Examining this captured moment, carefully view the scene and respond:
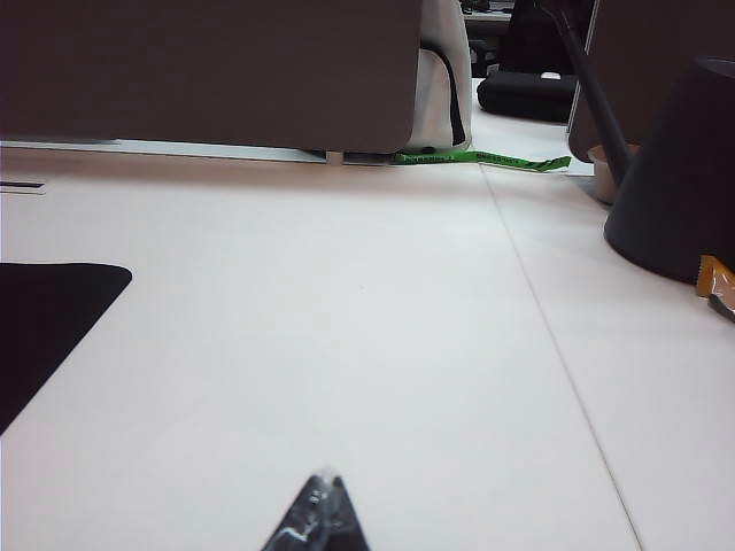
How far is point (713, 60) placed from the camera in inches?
18.44

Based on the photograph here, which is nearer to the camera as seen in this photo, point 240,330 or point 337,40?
point 240,330

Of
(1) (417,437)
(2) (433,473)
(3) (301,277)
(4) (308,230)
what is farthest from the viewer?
(4) (308,230)

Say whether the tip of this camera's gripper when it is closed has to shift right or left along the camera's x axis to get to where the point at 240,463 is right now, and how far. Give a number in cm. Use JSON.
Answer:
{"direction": "left", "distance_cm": 6.2}

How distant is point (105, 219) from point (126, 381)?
262 mm

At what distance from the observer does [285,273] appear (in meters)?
0.455

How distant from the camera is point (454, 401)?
1.074ft

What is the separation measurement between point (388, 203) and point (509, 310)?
0.230 meters

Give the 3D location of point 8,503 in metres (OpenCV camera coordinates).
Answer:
(-0.177, 0.111, 0.252)

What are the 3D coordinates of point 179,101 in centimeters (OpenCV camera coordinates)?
(-24.6, -21.8, 66.4)

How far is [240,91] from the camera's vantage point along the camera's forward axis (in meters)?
0.655

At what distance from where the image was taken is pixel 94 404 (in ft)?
1.022

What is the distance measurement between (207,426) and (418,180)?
1.490ft

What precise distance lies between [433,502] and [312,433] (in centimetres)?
7.8

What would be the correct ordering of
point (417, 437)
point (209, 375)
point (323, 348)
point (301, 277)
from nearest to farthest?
point (417, 437)
point (209, 375)
point (323, 348)
point (301, 277)

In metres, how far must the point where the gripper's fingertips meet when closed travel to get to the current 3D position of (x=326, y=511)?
0.174

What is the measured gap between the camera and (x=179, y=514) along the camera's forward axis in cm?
25.2

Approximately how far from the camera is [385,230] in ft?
1.767

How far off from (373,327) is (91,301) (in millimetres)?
216

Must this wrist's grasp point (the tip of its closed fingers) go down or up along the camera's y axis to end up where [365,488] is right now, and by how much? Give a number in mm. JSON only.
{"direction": "down", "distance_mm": 73}

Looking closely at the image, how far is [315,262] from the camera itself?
473 mm

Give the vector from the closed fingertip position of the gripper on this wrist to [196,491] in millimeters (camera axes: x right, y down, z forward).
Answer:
(-80, 72, 167)

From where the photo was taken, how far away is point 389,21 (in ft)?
1.998

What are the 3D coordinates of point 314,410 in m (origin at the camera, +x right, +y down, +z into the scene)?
(-0.036, 0.082, 0.315)

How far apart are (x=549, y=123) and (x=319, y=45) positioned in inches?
20.57

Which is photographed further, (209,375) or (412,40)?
(412,40)

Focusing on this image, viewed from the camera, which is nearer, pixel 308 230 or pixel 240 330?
pixel 240 330
